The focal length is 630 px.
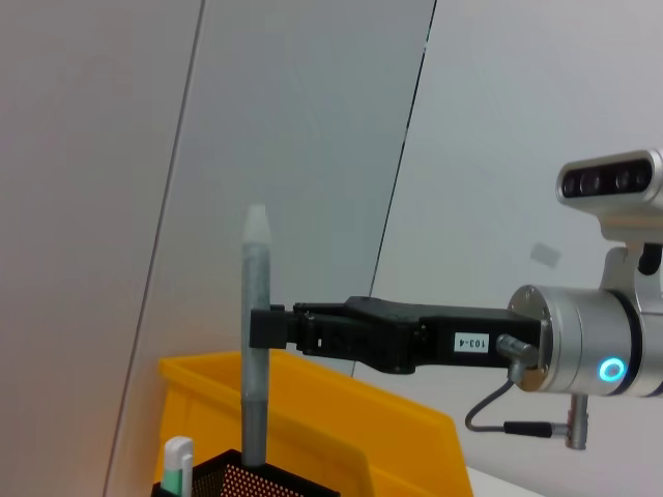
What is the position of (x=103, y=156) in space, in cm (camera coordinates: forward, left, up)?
(40.3, 14.1, 6.0)

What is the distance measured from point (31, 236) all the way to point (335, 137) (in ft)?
1.157

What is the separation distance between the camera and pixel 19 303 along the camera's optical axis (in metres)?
0.374

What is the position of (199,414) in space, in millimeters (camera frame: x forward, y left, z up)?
(459, 91, -119)

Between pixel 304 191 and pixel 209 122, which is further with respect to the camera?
pixel 304 191

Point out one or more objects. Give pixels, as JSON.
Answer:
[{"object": "holder", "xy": [260, 483]}, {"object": "art knife", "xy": [253, 280]}]

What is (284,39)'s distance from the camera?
0.542 metres

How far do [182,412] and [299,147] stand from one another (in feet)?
0.876

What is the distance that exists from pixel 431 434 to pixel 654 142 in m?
0.424

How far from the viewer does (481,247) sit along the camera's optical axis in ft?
2.513

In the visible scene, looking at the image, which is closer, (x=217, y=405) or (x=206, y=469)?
(x=206, y=469)

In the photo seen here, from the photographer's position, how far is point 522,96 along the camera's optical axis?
748 mm

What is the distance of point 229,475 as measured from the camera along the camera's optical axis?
1.201 feet

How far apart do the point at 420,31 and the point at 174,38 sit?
0.426 m

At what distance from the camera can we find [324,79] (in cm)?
61.2

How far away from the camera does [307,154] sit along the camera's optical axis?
61.3 centimetres

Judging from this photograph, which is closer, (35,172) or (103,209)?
(35,172)

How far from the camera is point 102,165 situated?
0.404 meters
